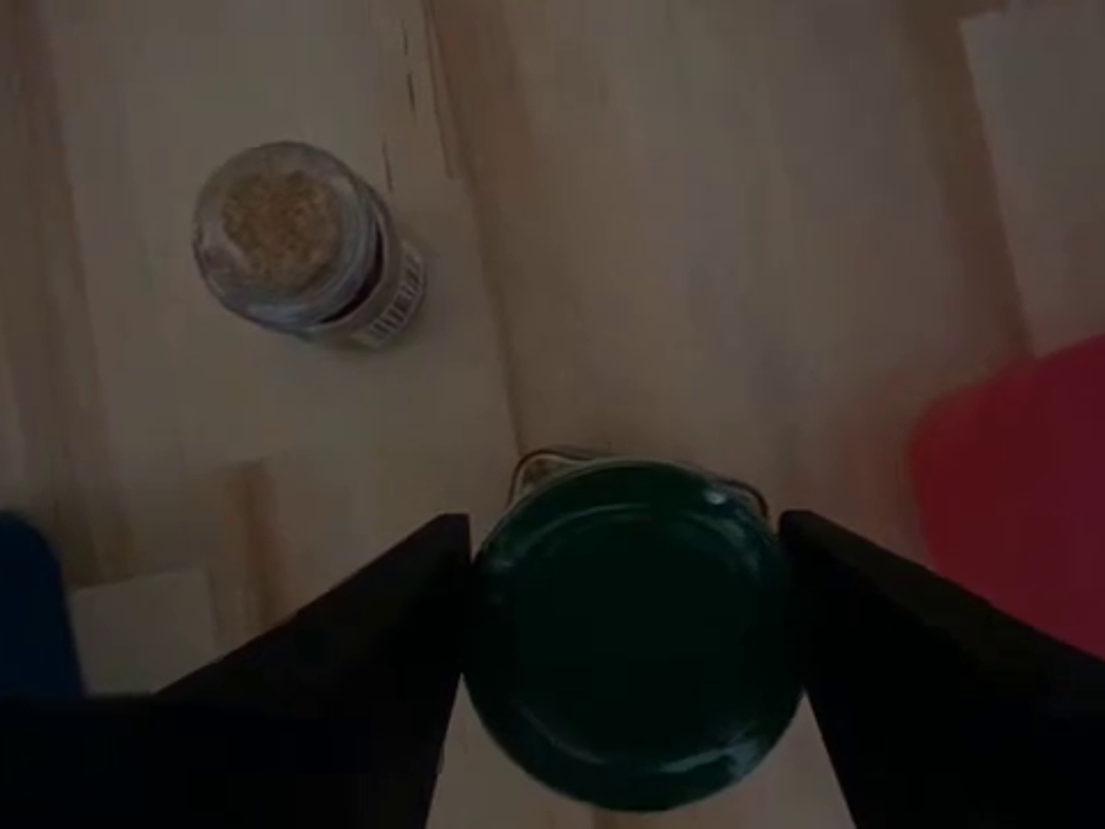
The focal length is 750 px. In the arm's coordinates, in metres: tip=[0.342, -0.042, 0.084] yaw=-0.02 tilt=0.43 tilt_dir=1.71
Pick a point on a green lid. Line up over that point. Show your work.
Green lid: at (622, 657)
Where the gripper would land: (629, 551)
Gap right in the image ≈ -0.001 m
Gap up in the image ≈ -0.010 m
Image right, in the arm's axes = (cos(yaw), sin(yaw)) = (cos(-0.02), sin(-0.02)) = (1.000, -0.020)
Image up, in the arm's axes = (-sin(yaw), cos(yaw)) = (0.020, 1.000)
Move = gap right × image right + gap up × image up = -0.001 × (1.000, -0.020) + (-0.010) × (0.020, 1.000) = (-0.001, -0.010) m
Target = tip + move = (0.342, -0.042) + (-0.001, -0.010) = (0.341, -0.052) m
Length of the move = √((-0.001)² + (-0.010)²) = 0.010 m
Lined up before the move (within 0.02 m)? 0.010 < 0.02, so yes
